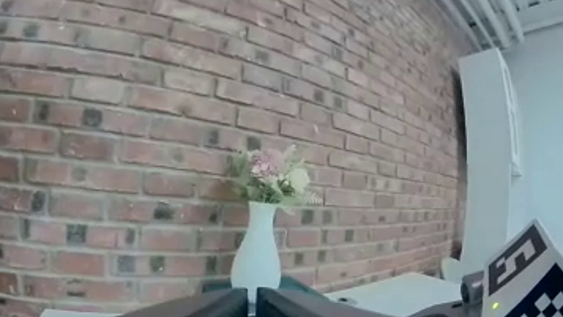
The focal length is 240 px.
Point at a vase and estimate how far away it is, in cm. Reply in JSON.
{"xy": [257, 262], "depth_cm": 46.3}
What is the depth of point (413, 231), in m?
0.94
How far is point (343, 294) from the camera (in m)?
0.67
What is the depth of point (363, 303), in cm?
60.3
